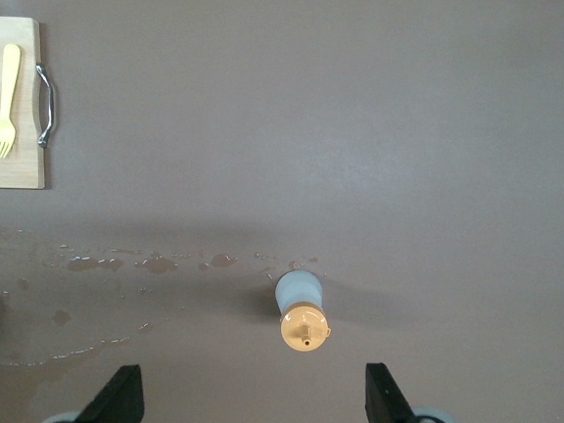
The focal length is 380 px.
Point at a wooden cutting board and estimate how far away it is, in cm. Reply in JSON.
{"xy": [20, 170], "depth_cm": 54.8}
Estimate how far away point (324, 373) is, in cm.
59.8
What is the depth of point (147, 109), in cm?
55.5
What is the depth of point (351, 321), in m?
0.589
